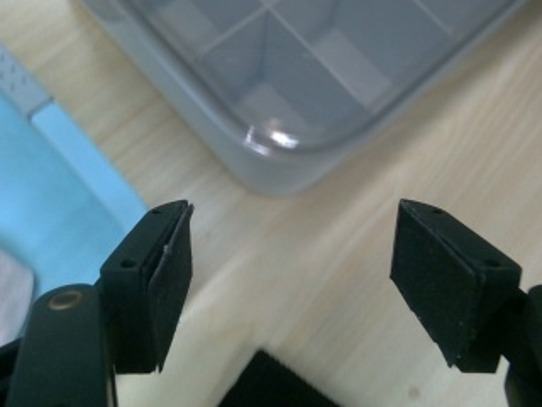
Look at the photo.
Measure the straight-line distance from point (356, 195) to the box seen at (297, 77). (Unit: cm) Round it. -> About 8 cm.
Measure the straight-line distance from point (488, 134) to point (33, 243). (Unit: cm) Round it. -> About 28 cm.
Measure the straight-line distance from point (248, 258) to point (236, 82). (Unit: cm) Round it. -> About 11 cm.
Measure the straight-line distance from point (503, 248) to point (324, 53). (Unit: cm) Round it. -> About 16 cm.
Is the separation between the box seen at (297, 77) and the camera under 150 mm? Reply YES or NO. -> NO.
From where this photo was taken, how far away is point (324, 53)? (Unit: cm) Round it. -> About 24 cm.
